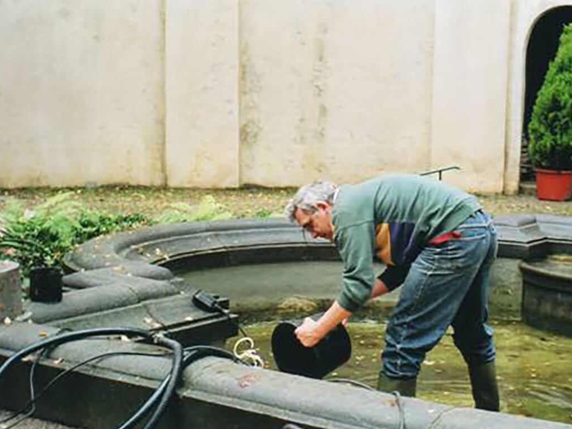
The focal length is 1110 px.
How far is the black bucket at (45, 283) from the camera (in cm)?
645.3
